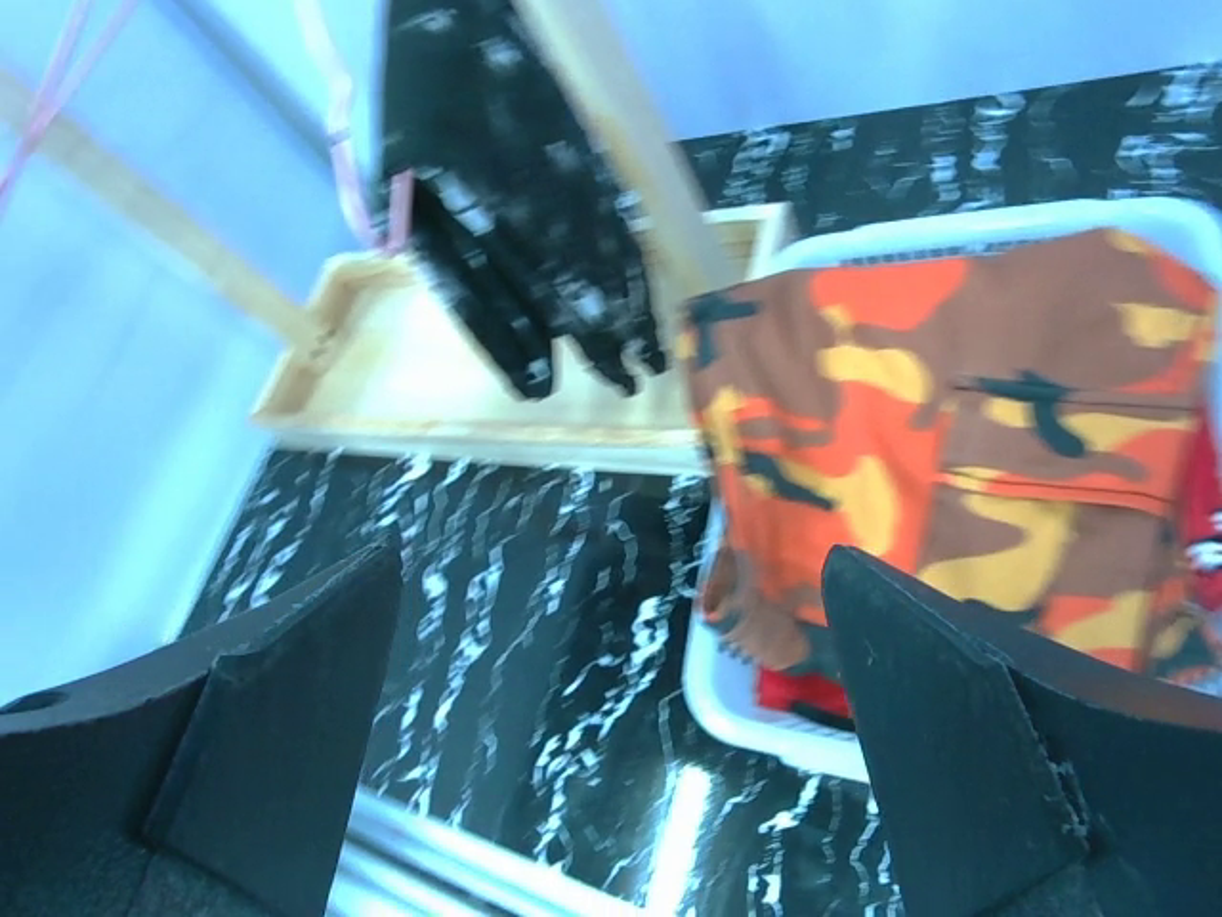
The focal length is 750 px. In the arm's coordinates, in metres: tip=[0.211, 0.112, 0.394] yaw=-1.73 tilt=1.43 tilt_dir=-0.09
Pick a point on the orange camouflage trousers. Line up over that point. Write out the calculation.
Orange camouflage trousers: pixel (978, 421)
Spot straight below the gripper: (892, 798)
Gap right in the image ≈ 0.094 m
Gap up in the image ≈ 0.171 m
Image right, in the arm's axes = (cos(yaw), sin(yaw)) = (cos(-1.73), sin(-1.73)) = (-0.159, -0.987)
Image up, in the arm's axes = (-sin(yaw), cos(yaw)) = (0.987, -0.159)
Move = gap right * image right + gap up * image up = 0.094 * (-0.159, -0.987) + 0.171 * (0.987, -0.159) = (0.154, -0.120) m
New position = tip + move = (0.211, 0.112) + (0.154, -0.120) = (0.365, -0.008) m
Distance to move = sqrt(0.154^2 + (-0.120)^2) = 0.195 m
Lined up to begin with (within 0.02 m)? 0.195 >= 0.02, so no
